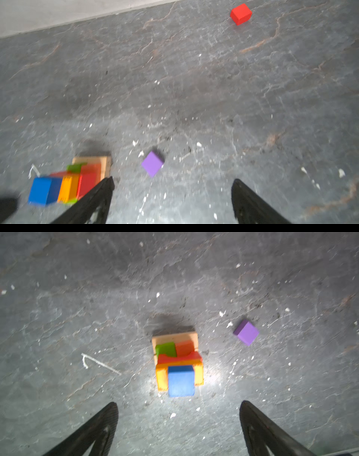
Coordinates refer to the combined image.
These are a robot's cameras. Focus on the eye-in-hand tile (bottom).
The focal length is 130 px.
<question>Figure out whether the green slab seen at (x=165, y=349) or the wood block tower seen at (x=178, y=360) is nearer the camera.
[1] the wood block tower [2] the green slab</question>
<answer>1</answer>
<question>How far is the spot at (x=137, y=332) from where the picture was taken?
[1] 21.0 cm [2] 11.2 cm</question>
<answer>1</answer>
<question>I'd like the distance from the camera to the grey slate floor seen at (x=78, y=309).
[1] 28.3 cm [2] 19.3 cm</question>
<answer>2</answer>
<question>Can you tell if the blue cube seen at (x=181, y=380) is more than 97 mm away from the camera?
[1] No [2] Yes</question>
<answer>2</answer>
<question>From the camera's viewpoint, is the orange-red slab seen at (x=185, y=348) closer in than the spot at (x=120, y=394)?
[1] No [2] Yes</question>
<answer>2</answer>
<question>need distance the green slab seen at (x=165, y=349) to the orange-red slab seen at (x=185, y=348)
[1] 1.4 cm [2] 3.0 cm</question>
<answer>2</answer>
